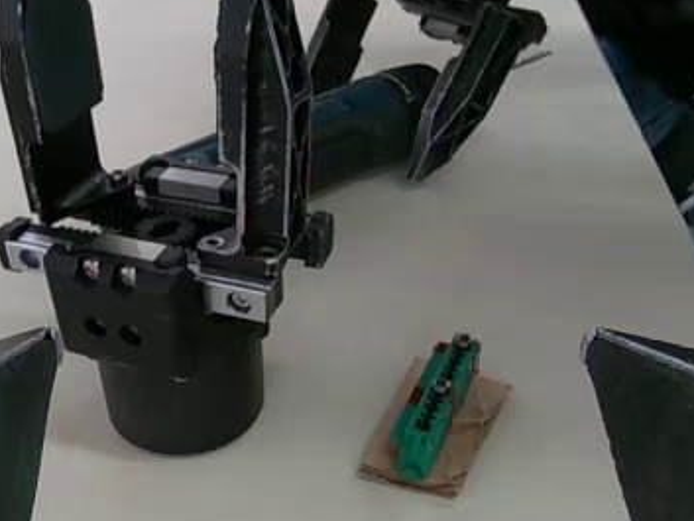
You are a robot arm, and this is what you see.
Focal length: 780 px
true distance the point at x=52, y=205 to the point at x=246, y=280: 57 mm
the point at x=52, y=205 depth value: 193 mm
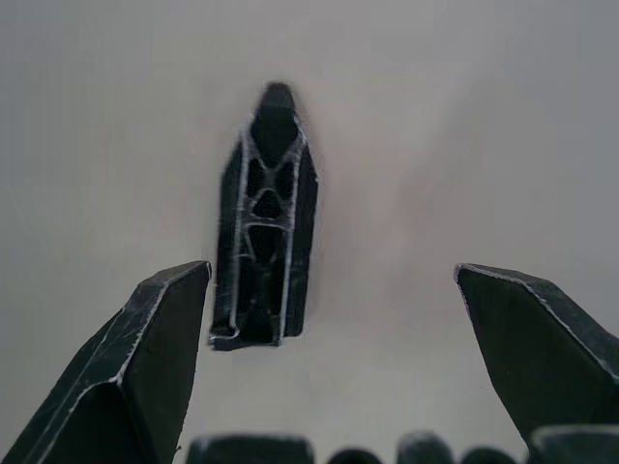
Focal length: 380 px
true distance the point at x=398, y=145 to the point at x=507, y=349: 64 mm
the point at x=507, y=349 depth value: 82 mm
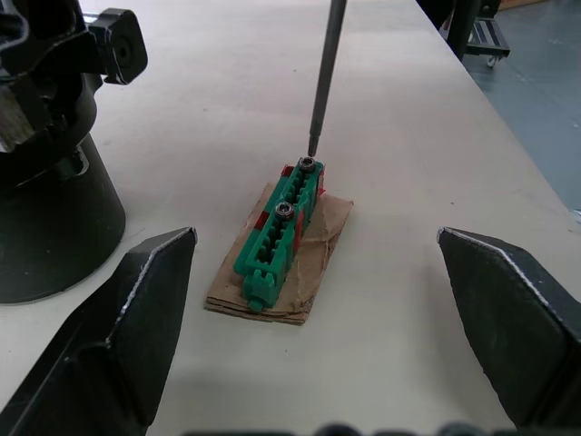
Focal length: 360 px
true distance the point at x=371, y=371 to the point at x=448, y=130: 114 mm
the point at x=269, y=235 depth value: 95 mm
